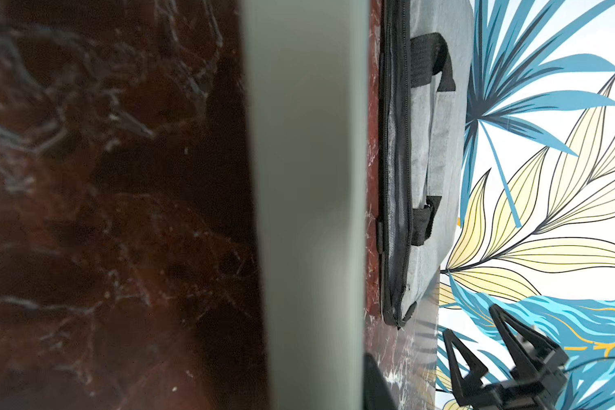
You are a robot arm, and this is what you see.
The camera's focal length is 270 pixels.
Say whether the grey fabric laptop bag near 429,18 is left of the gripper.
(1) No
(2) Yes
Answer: (1) No
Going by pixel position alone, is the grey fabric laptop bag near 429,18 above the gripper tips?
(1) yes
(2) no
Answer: (1) yes
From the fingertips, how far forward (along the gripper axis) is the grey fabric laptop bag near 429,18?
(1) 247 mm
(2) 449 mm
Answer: (1) 247 mm
